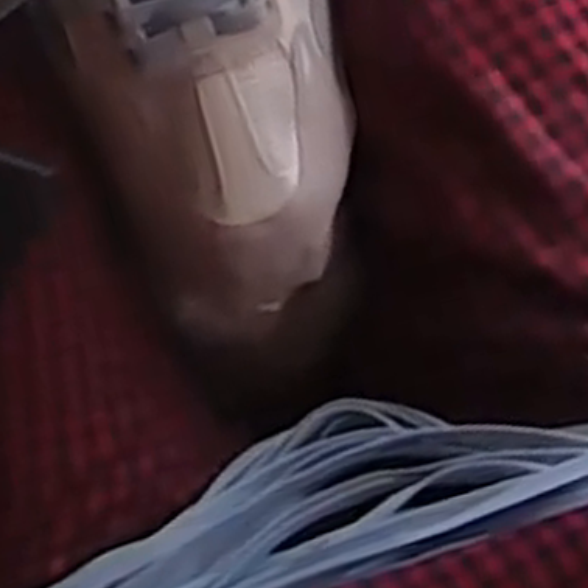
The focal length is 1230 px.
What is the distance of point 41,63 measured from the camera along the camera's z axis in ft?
1.488

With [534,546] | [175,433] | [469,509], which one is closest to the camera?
[534,546]

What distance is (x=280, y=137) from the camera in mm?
437

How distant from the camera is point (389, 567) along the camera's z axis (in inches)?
15.52

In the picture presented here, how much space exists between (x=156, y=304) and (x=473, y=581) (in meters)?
0.178

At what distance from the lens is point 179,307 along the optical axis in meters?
0.497

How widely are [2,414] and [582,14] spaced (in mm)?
248

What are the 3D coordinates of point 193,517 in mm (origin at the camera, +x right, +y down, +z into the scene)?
(-35, 78, 439)

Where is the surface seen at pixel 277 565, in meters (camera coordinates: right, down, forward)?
(-0.005, 0.093, 0.427)

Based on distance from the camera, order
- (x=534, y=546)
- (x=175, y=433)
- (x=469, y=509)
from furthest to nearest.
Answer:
(x=175, y=433), (x=469, y=509), (x=534, y=546)

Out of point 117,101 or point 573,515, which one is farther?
point 117,101

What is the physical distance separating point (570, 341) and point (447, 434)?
5.6 centimetres

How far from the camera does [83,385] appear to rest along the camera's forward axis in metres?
0.443

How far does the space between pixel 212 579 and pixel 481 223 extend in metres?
0.154

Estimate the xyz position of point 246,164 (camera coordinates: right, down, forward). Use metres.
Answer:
(-0.017, -0.046, 0.433)

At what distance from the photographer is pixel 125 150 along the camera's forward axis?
0.465 m

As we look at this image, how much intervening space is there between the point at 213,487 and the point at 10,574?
0.076 meters

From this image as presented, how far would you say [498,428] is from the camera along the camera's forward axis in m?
0.438

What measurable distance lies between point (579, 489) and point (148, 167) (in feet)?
0.640

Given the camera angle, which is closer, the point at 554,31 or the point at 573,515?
the point at 573,515

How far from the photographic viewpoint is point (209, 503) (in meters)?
0.446

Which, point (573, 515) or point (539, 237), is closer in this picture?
point (573, 515)

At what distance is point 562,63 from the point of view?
1.419 ft
